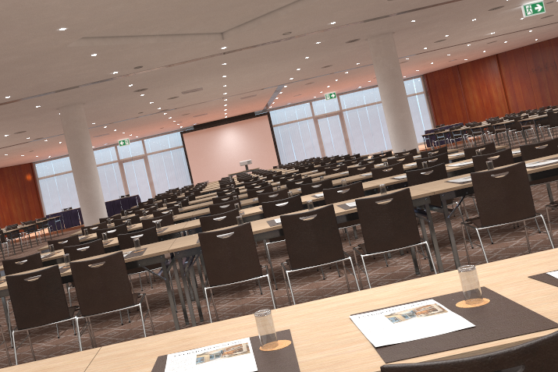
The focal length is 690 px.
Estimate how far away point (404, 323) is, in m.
2.121
